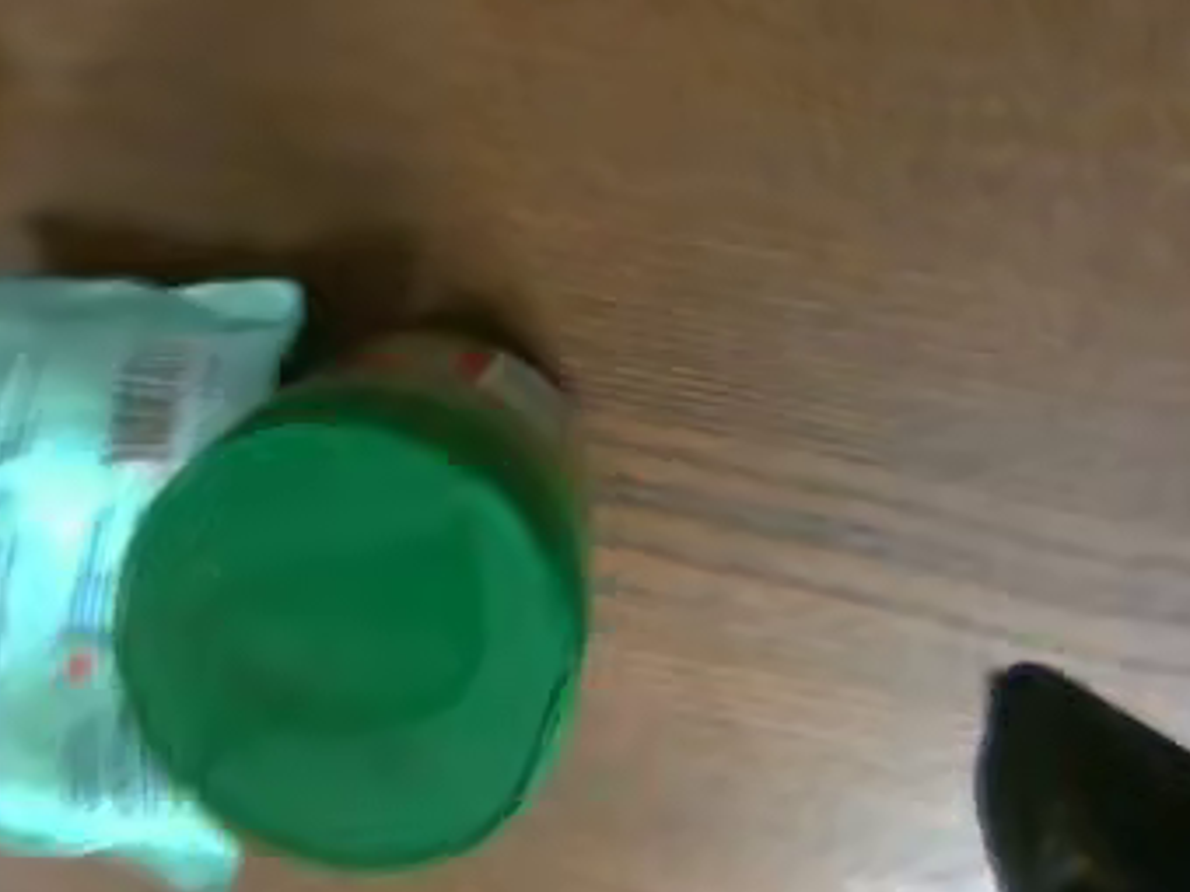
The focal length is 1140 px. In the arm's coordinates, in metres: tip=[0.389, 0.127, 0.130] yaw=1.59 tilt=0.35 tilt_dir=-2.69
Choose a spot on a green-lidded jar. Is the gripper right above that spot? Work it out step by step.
Green-lidded jar: at (351, 641)
Going straight down, the gripper lands at: (502, 525)
Offset right in the image ≈ -0.020 m
Offset up in the image ≈ -0.018 m
Image right, in the arm's axes = (cos(yaw), sin(yaw)) = (cos(1.59), sin(1.59)) = (-0.019, 1.000)
Image up, in the arm's axes = (-sin(yaw), cos(yaw)) = (-1.000, -0.019)
Move = offset right × image right + offset up × image up = -0.020 × (-0.019, 1.000) + (-0.018) × (-1.000, -0.019) = (0.018, -0.020) m
Goal = tip + move = (0.389, 0.127) + (0.018, -0.020) = (0.407, 0.107) m
Length of the move = √(0.018² + (-0.020)²) = 0.027 m
Lined up (within 0.02 m)? 0.027 ≥ 0.02, so no
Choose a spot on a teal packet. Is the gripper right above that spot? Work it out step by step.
Teal packet: at (71, 379)
Going straight down, the gripper lands at: (502, 525)
Offset right in the image ≈ -0.085 m
Offset up in the image ≈ 0.008 m
Image right, in the arm's axes = (cos(yaw), sin(yaw)) = (cos(1.59), sin(1.59)) = (-0.019, 1.000)
Image up, in the arm's axes = (-sin(yaw), cos(yaw)) = (-1.000, -0.019)
Move = offset right × image right + offset up × image up = -0.085 × (-0.019, 1.000) + 0.008 × (-1.000, -0.019) = (-0.006, -0.085) m
Goal = tip + move = (0.389, 0.127) + (-0.006, -0.085) = (0.383, 0.042) m
Length of the move = √((-0.006)² + (-0.085)²) = 0.085 m
Lined up (within 0.02 m)? 0.085 ≥ 0.02, so no
